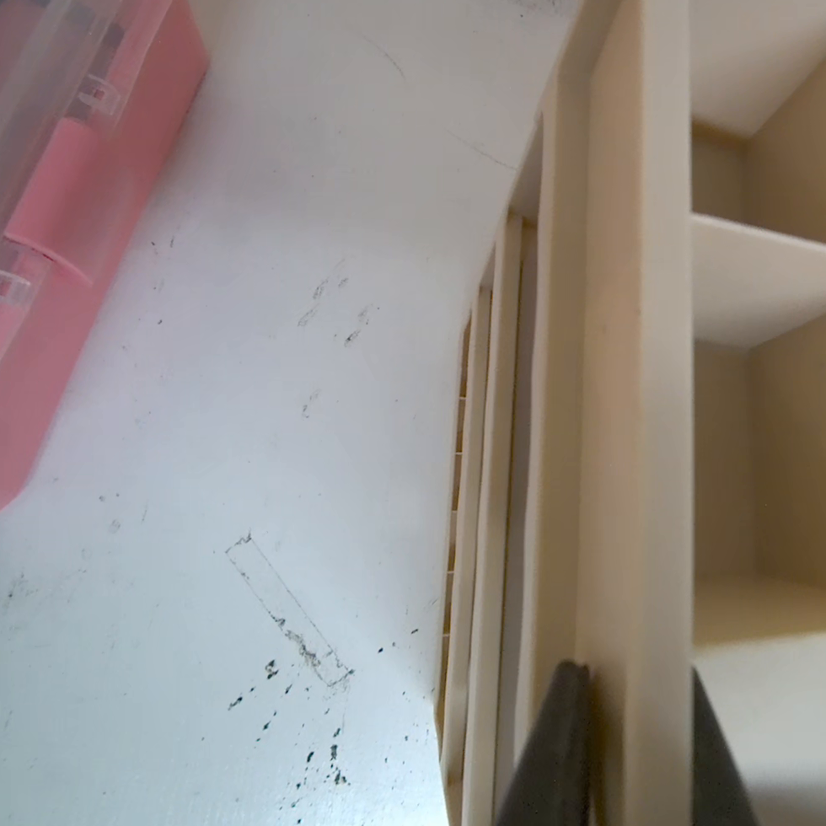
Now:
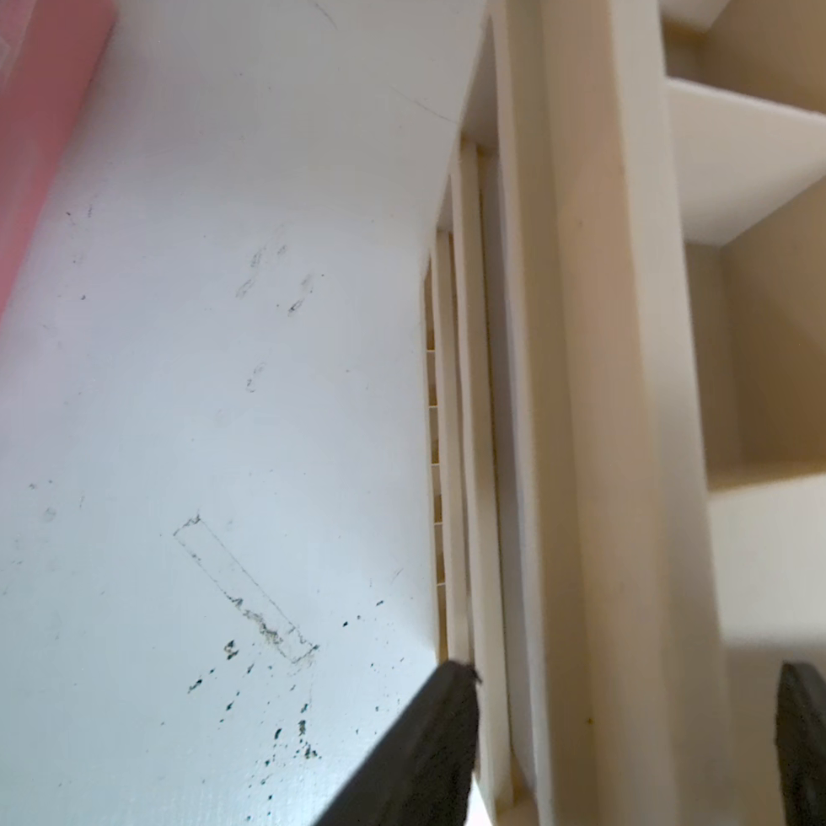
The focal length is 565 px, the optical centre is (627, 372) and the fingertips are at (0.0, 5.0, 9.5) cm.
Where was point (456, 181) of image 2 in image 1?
[500, 245]
